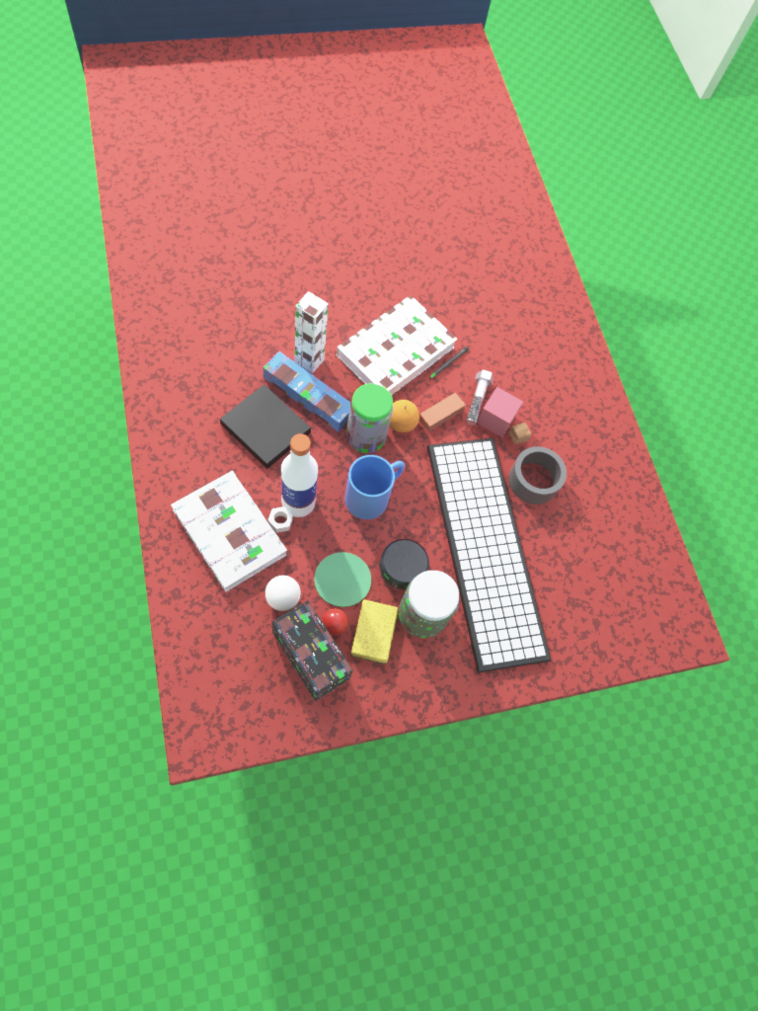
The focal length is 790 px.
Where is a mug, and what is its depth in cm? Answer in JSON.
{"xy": [370, 482], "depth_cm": 146.8}
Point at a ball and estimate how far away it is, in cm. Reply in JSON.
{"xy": [282, 593], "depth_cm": 131.1}
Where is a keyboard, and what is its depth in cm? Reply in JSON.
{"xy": [488, 556], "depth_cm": 142.4}
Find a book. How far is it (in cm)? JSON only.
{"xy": [229, 530], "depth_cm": 137.9}
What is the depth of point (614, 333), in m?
2.685
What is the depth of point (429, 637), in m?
1.359
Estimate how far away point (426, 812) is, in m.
2.020
